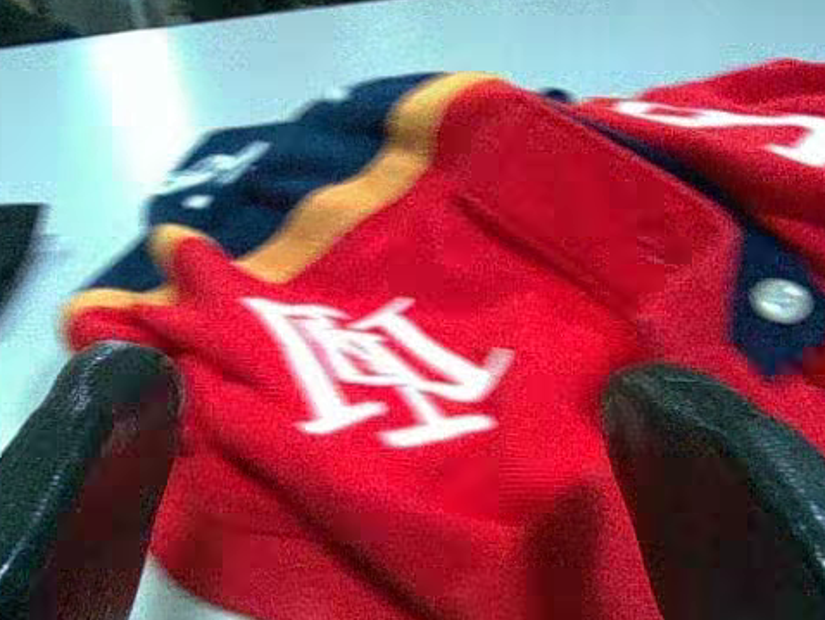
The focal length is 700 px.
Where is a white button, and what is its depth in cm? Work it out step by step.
Pixel: (779, 301)
Edge pixels: (781, 280), (781, 323)
Size in the image = 323 - 280 = 43 px
True size ≈ 1.4 cm
Distance from the camera = focal length · true size / size in the image = 700 · 1.4 / 43 = 22.8 cm
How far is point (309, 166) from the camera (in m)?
0.263
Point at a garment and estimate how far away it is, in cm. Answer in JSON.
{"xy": [392, 475], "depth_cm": 14.9}
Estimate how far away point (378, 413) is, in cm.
16.6
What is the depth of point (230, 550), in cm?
16.2
